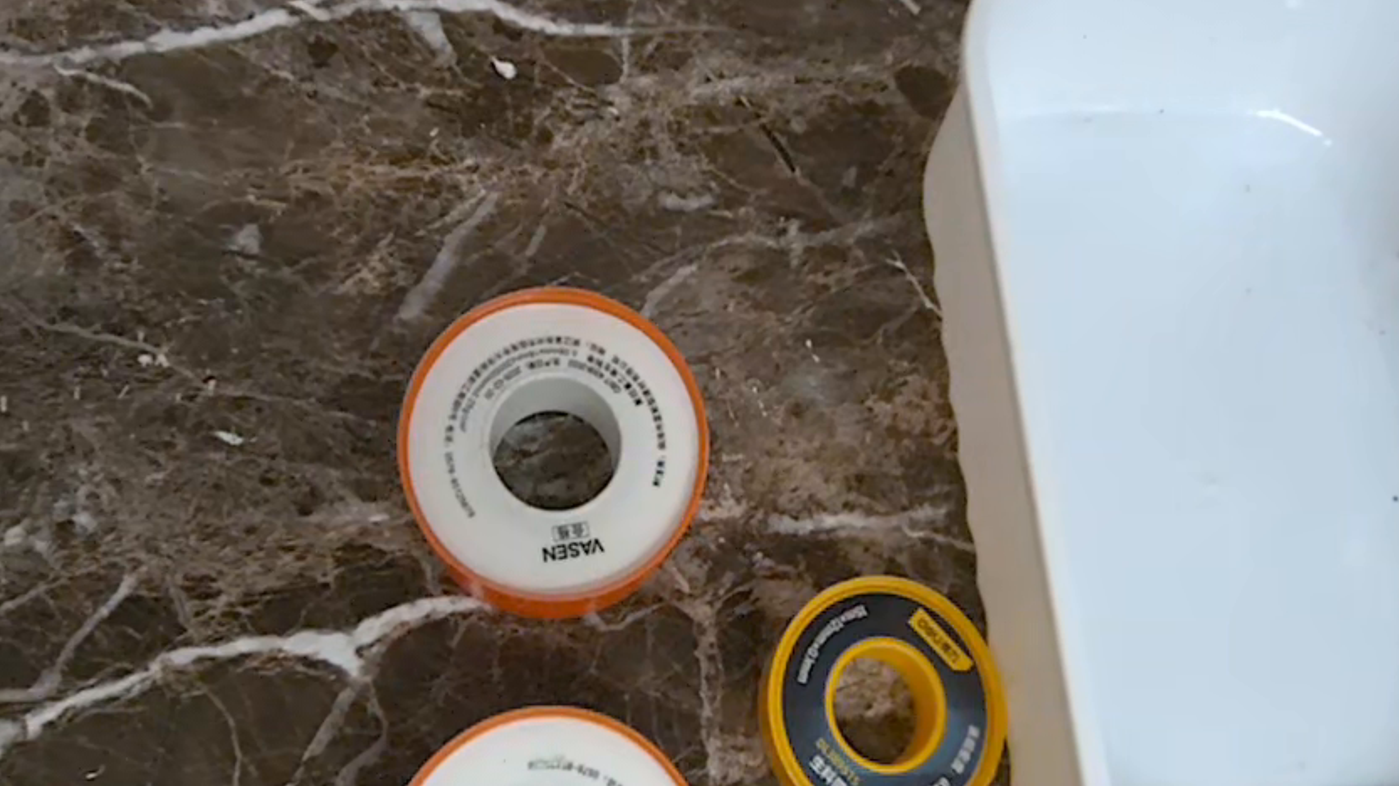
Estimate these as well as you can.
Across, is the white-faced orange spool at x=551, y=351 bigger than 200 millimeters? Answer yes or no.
no
